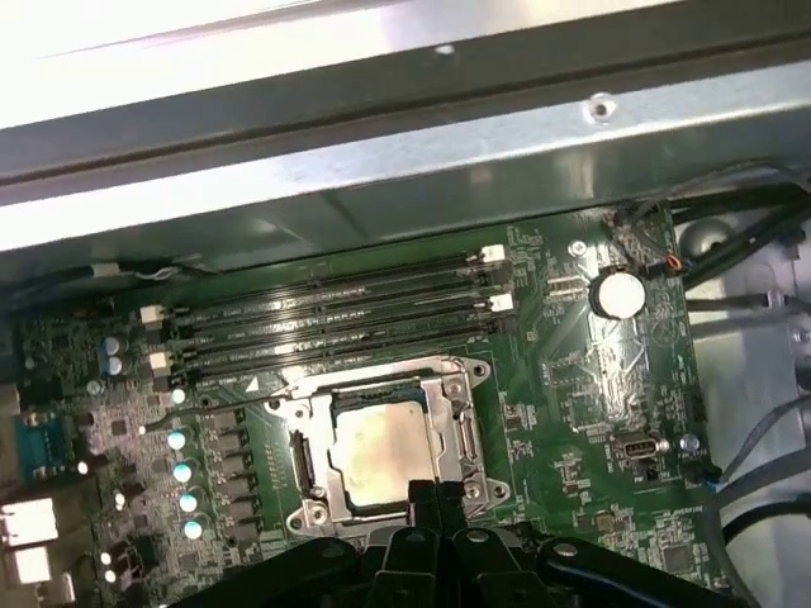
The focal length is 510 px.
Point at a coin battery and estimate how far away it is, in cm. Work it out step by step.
Pixel: (621, 295)
Opposite edges: (588, 293), (645, 293)
Apparent size = 645 − 588 = 57 px
Physical size ≈ 2.4 cm
Depth = focal length × physical size ÷ apparent size = 510 × 2.4 ÷ 57 = 21.5 cm
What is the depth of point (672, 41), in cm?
7.4
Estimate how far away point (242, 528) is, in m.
0.228
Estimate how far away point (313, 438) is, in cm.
22.3
